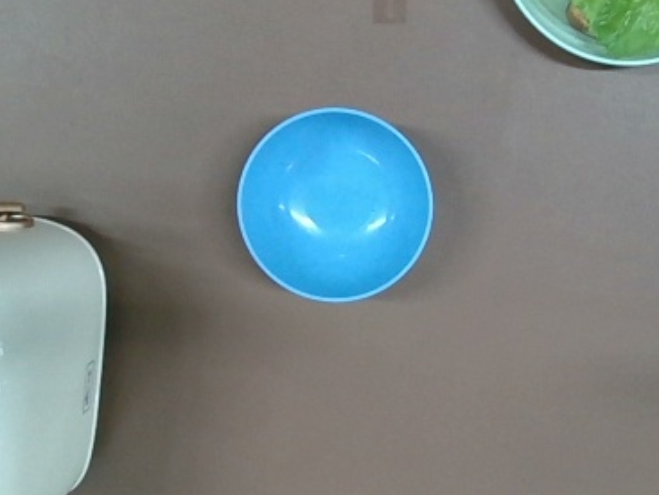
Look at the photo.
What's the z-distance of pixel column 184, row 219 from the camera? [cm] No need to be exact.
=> 54
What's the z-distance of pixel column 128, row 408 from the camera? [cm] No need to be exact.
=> 58
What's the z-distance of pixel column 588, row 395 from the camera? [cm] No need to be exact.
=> 55
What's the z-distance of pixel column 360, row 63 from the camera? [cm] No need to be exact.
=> 51
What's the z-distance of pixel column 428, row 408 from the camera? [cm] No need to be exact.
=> 56
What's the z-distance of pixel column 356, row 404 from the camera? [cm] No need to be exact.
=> 56
